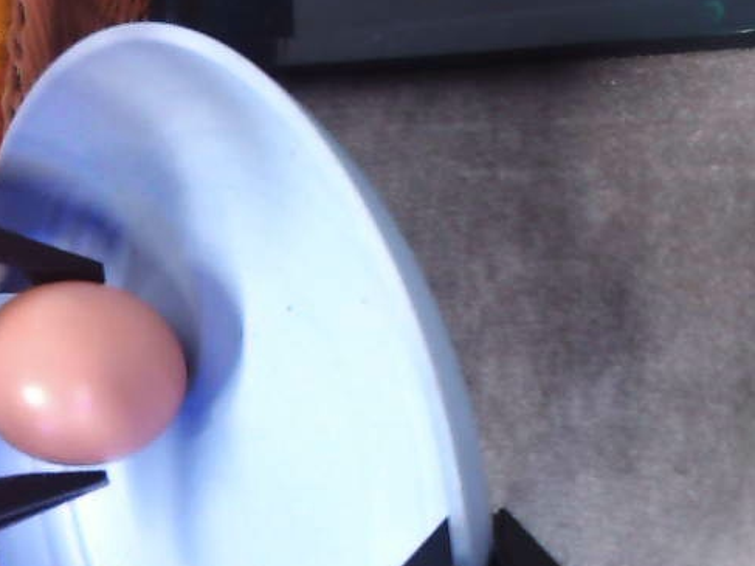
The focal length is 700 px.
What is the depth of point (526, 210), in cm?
20.1
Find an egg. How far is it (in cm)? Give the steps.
Location: (79, 372)
Opposite edges: (78, 283), (78, 464)
Size in pixels = 464 − 283 = 181 px
Actual size ≈ 4.2 cm
Distance = focal length × actual size / size in pixels = 700 × 4.2 / 181 = 16.2 cm
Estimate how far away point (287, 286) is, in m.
0.149
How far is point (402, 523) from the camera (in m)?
0.134
